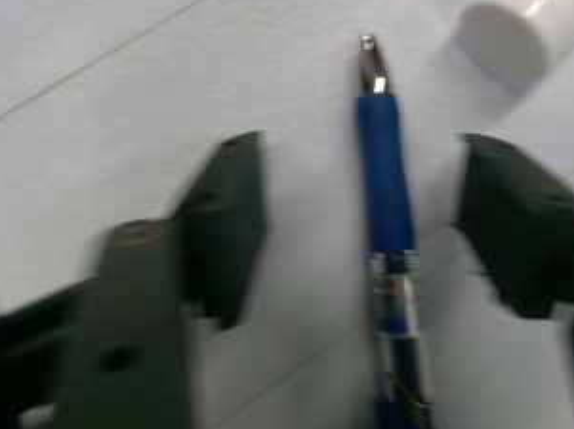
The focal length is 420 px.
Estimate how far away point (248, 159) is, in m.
0.09
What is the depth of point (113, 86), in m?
0.10
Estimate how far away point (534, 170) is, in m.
0.08
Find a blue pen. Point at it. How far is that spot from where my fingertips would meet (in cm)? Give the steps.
Where the fingertips would meet: pixel (354, 186), depth ~ 10.8 cm
Blue pen: pixel (405, 399), depth ~ 9.1 cm
Forward = object depth - fingertip depth = 9.1 - 10.8 = -1.7 cm
Right of the fingertips ~ 1.1 cm
Down from the fingertips ~ 4.8 cm
Total distance = sqrt(forward**2 + right**2 + down**2) = sqrt((-1.7)**2 + 1.1**2 + 4.8**2) = 5.2 cm
